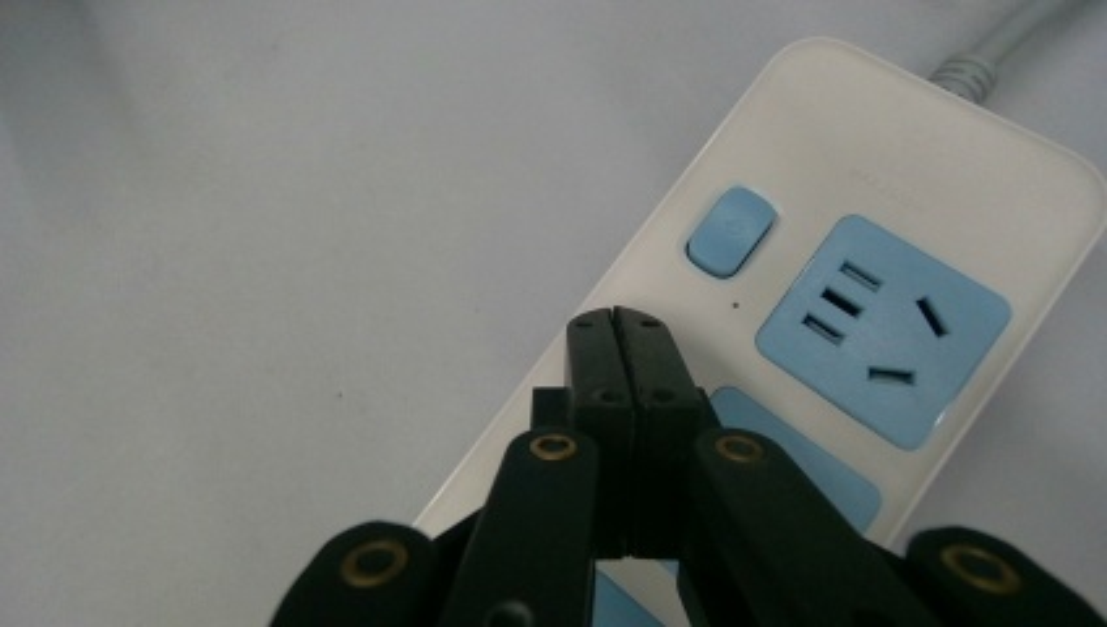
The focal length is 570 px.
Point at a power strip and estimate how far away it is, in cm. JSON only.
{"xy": [852, 257], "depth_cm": 10.8}
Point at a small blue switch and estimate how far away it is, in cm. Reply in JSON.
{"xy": [732, 228], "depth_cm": 11.2}
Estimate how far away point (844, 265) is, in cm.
10.8
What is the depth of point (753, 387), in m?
0.105
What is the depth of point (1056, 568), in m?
0.115
